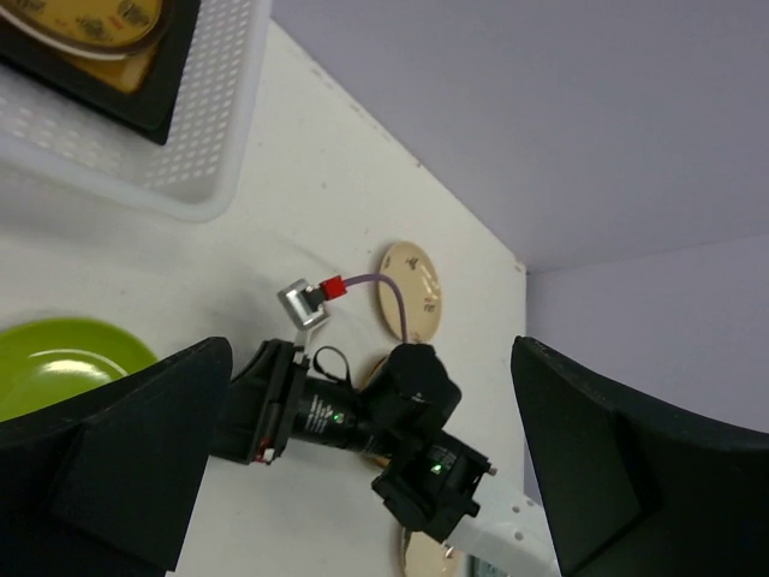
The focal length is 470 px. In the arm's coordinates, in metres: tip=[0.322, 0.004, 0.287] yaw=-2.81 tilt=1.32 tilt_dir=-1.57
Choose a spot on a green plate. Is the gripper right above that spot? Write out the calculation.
Green plate: at (60, 361)
Where the gripper would land: (51, 390)
Offset right in the image: about 0.002 m
Offset up in the image: about 0.021 m
Image right, in the arm's axes = (cos(yaw), sin(yaw)) = (cos(-2.81), sin(-2.81)) = (-0.946, -0.326)
Image up, in the arm's axes = (-sin(yaw), cos(yaw)) = (0.326, -0.946)
Move = offset right * image right + offset up * image up = 0.002 * (-0.946, -0.326) + 0.021 * (0.326, -0.946) = (0.005, -0.021) m
Goal = tip + move = (0.322, 0.004) + (0.005, -0.021) = (0.327, -0.017) m
Distance to move = sqrt(0.005^2 + (-0.021)^2) = 0.022 m
Lined up (within 0.02 m)? 0.022 >= 0.02, so no
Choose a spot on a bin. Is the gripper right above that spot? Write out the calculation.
Bin: at (225, 132)
Where the gripper would land: (51, 390)
Offset right in the image: about 0.057 m
Offset up in the image: about 0.195 m
Image right, in the arm's axes = (cos(yaw), sin(yaw)) = (cos(-2.81), sin(-2.81)) = (-0.946, -0.326)
Image up, in the arm's axes = (-sin(yaw), cos(yaw)) = (0.326, -0.946)
Move = offset right * image right + offset up * image up = 0.057 * (-0.946, -0.326) + 0.195 * (0.326, -0.946) = (0.010, -0.203) m
Goal = tip + move = (0.322, 0.004) + (0.010, -0.203) = (0.332, -0.199) m
Distance to move = sqrt(0.010^2 + (-0.203)^2) = 0.203 m
Lined up (within 0.02 m)? 0.203 >= 0.02, so no
